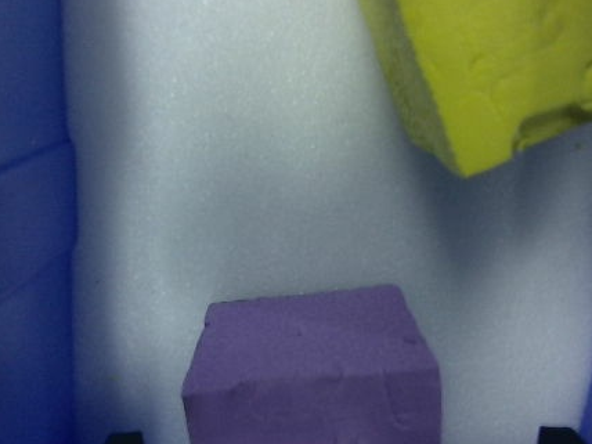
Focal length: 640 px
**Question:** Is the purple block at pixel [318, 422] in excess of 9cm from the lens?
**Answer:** yep

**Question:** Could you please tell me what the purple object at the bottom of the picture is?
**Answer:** It is a block with flat faces.

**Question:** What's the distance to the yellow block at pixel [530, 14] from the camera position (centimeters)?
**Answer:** 12.8cm

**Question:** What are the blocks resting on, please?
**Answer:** A pale, whitish surface

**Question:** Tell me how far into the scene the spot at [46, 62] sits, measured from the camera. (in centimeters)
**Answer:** 17.4cm

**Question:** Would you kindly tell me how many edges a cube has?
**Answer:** Twelve edges

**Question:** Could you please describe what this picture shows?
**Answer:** A close-up view shows a purple block and a yellow block on a pale surface, with blue sides visible at the edges.

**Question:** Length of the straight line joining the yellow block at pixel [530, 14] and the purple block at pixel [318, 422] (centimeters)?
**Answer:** 10.0cm

